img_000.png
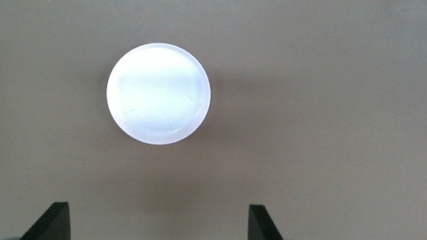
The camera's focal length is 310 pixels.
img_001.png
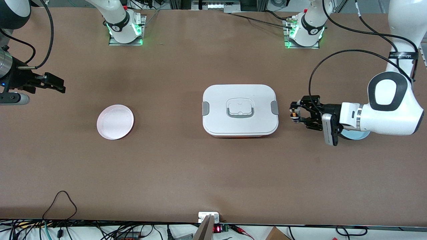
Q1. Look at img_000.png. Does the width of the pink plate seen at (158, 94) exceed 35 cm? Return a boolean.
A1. False

